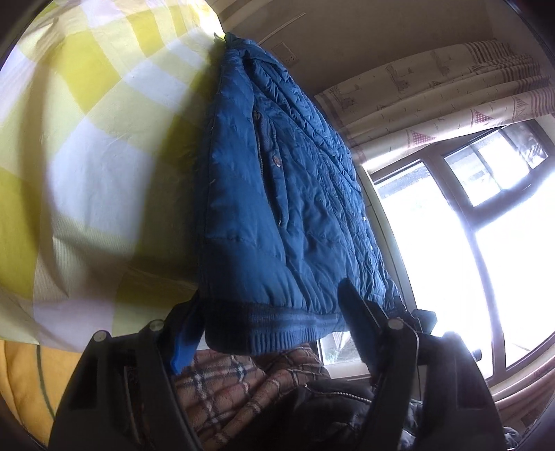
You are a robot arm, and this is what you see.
> In the actual world, the point at (141, 165) is how far from the point at (410, 200), in mm?
1325
> I'd like the distance from the camera to the plaid blanket located at (236, 382). In mm, please. Don't guess: give "NOT_FOUND" if it isn't shown.
221
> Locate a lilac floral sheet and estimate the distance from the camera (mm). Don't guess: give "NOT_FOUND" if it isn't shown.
NOT_FOUND
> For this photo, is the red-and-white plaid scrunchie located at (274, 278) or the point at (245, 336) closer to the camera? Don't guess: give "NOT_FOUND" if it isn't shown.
NOT_FOUND
